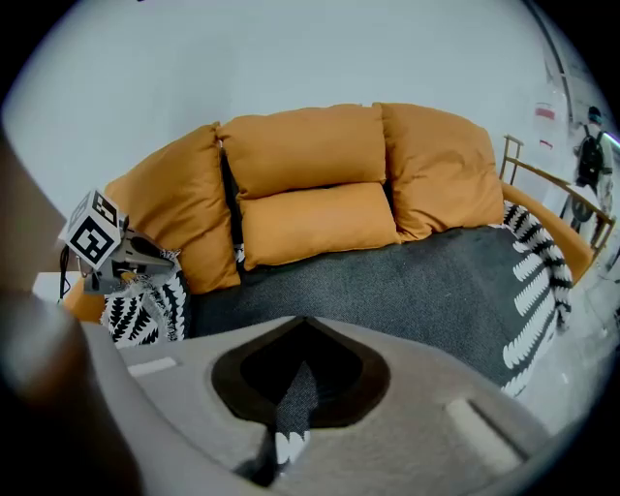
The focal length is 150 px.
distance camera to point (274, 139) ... 9.0 inches
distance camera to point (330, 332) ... 3.1 inches
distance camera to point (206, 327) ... 8.3 inches
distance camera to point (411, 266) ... 10.3 inches
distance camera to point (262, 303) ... 9.2 inches
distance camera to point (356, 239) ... 11.9 inches
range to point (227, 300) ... 9.8 inches
